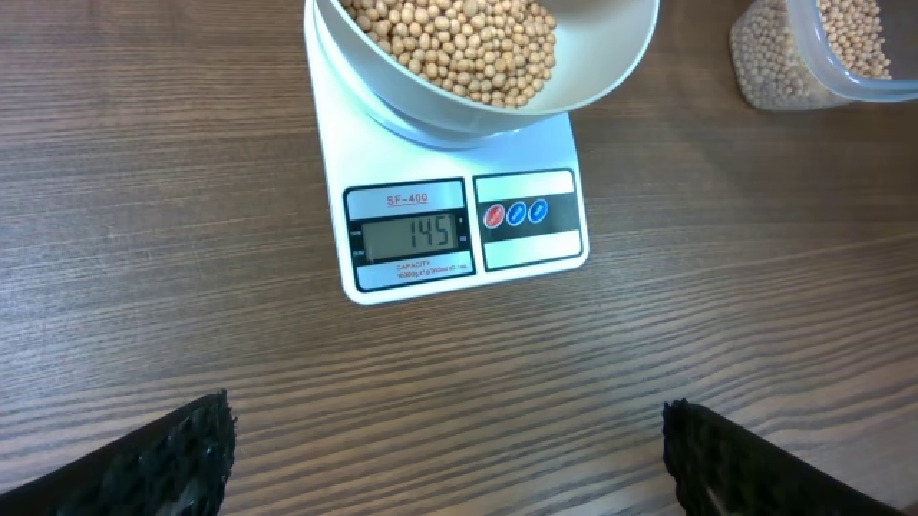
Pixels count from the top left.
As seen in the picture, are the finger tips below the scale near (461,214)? Yep.
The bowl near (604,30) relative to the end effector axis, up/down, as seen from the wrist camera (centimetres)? Up: 7.3 centimetres.
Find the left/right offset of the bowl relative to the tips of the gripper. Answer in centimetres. Right: 7.6 centimetres.
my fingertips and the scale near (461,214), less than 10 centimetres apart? Nope.
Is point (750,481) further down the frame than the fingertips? Yep.
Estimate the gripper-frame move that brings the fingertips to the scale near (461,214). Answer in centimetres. Right: 0.1 centimetres / down: 2.1 centimetres / forward: 17.7 centimetres.
